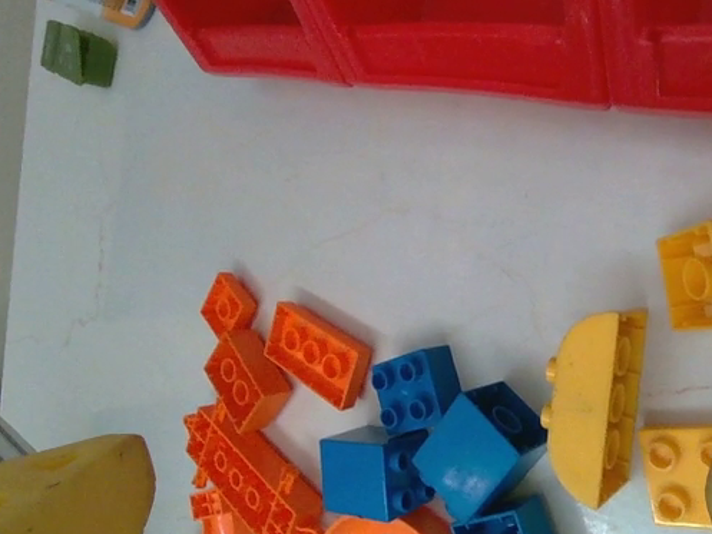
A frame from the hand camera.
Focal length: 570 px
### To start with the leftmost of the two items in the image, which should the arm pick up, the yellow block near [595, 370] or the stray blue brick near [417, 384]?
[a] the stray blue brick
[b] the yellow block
[a] the stray blue brick

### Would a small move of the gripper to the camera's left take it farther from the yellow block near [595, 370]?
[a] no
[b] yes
[b] yes

